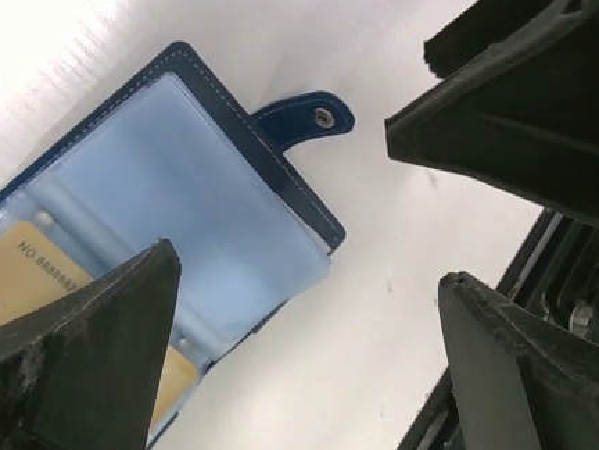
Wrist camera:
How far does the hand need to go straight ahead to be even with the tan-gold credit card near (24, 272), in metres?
0.015 m.

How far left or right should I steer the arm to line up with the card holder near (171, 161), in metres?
It comes to 0.050 m to the left.

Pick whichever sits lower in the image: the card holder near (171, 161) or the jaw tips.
In the image, the jaw tips appear lower than the card holder near (171, 161).

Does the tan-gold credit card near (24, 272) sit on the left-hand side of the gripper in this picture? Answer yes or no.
yes

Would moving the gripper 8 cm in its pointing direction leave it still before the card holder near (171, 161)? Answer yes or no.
no

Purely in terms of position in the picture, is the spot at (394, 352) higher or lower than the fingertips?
In the picture, the spot at (394, 352) appears lower than the fingertips.

